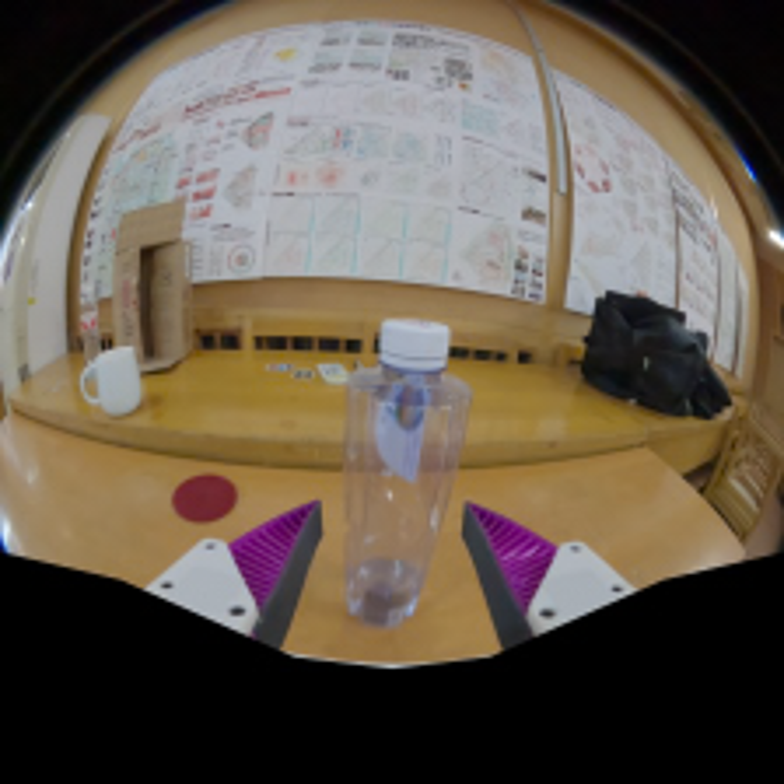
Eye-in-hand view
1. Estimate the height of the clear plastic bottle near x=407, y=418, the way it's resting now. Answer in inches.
Approximately 9.1 inches.
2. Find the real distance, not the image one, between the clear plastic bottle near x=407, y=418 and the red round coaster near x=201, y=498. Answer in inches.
Approximately 12.4 inches.
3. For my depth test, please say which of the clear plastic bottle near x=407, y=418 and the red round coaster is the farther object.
The red round coaster.
